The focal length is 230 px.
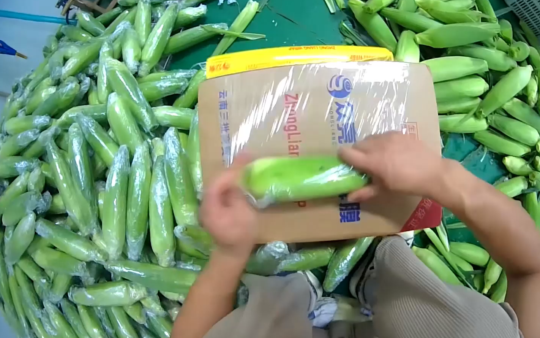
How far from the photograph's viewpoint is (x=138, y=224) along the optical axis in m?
0.423

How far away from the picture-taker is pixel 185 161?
0.461 meters

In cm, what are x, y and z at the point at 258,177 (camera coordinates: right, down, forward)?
(-1.5, 1.2, 31.5)

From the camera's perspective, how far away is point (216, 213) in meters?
0.268

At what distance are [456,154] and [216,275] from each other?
0.638 m

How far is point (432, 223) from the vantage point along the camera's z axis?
13.02 inches

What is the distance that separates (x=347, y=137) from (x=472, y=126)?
41.3 centimetres

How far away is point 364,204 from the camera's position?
1.163 ft

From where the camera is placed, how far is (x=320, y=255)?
1.624 ft

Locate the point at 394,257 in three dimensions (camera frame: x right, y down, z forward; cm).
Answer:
(19.7, 14.4, 31.8)

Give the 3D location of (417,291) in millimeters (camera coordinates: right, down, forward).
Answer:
(187, 159, 227)

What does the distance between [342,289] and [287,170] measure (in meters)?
0.444

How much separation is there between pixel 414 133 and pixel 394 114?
4.8 cm

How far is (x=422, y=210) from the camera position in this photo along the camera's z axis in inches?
13.19

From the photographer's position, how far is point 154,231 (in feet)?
1.386

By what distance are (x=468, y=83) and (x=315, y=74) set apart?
0.409 m

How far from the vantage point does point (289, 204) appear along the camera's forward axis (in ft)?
1.246
